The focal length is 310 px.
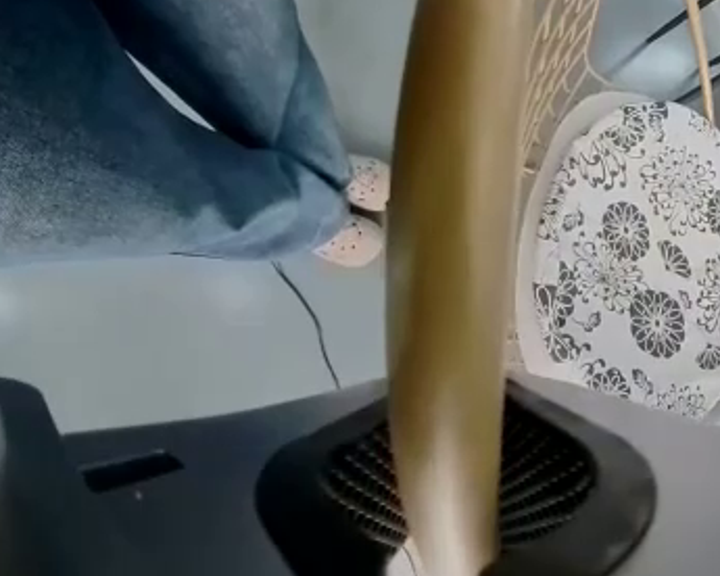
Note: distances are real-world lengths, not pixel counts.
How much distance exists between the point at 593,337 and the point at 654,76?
1.117 m

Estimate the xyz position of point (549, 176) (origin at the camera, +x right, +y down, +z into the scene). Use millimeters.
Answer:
(176, -102, 244)

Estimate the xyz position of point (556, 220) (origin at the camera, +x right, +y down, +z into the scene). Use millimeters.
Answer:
(184, -60, 253)

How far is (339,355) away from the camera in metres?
0.839

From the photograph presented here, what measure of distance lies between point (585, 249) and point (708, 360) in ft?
0.871

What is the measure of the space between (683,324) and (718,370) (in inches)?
3.81

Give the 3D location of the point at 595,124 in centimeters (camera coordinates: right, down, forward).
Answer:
(23.8, -16.6, 23.1)

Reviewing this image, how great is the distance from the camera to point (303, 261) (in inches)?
32.99

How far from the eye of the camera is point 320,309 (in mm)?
837

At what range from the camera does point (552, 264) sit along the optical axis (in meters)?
0.261

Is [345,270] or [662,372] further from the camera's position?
[345,270]

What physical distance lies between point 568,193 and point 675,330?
0.808 feet

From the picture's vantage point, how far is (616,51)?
0.606 m

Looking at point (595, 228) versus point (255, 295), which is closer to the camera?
point (595, 228)

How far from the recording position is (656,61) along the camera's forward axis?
1.893ft

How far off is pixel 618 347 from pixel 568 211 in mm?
167

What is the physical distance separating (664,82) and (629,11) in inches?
13.07

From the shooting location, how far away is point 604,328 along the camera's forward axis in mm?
273

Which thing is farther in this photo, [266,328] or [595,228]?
[266,328]

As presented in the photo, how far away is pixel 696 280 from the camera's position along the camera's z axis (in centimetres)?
26.1

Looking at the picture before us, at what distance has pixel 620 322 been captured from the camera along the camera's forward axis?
0.275m
